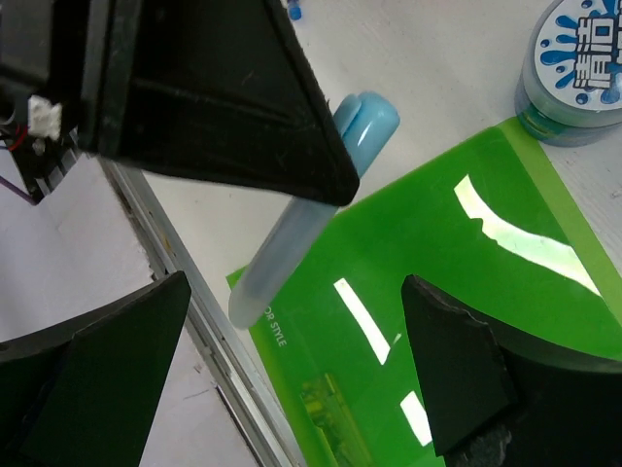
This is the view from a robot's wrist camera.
<question>If you subtract the horizontal image position of the round tub lid near (578, 49) from that of the flat bright green plastic folder near (442, 249), measured from the left edge, is the result positive?</question>
<answer>no</answer>
<question>If you scatter-plot the objects' pixel coordinates on matplotlib's default y-up axes without inverting them, which of the round tub lid near (578, 49) or the flat bright green plastic folder near (442, 249) is plotted lower?</question>
<answer>the round tub lid</answer>
<question>Using a camera frame where z increases straight out from the lens, is the z value of the flat bright green plastic folder near (442, 249) smaller than that of the round tub lid near (578, 49)?</question>
<answer>no</answer>
<question>Of the flat bright green plastic folder near (442, 249) or the round tub lid near (578, 49), which one would someone be wrong to call the one on the left in this photo?</question>
<answer>the round tub lid</answer>
